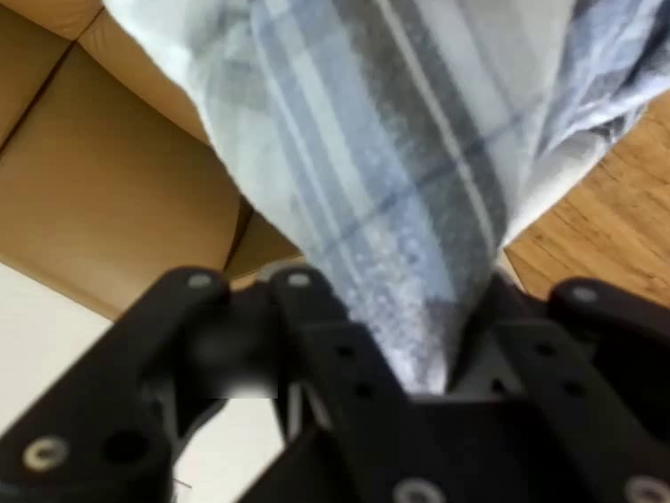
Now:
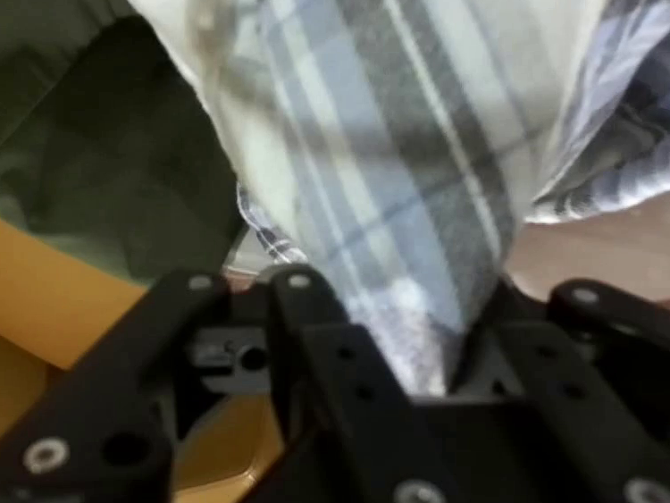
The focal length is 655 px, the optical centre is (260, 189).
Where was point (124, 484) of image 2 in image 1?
on the gripper
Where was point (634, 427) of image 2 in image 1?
on the gripper
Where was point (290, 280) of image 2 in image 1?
on the gripper
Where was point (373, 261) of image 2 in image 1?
moved
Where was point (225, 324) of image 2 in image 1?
on the gripper
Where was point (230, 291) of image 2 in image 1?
on the gripper
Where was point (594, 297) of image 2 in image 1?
on the gripper
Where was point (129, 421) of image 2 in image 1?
on the gripper
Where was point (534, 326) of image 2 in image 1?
on the gripper
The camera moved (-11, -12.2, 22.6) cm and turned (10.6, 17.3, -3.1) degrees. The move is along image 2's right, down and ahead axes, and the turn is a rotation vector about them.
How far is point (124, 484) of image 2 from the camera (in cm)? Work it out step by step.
Match in image 1: it moves with the camera, so can't triangulate
Depth by eye ≈ 8.3 cm
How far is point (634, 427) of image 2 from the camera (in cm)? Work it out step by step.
Match in image 1: it moves with the camera, so can't triangulate
Depth by eye ≈ 8.0 cm
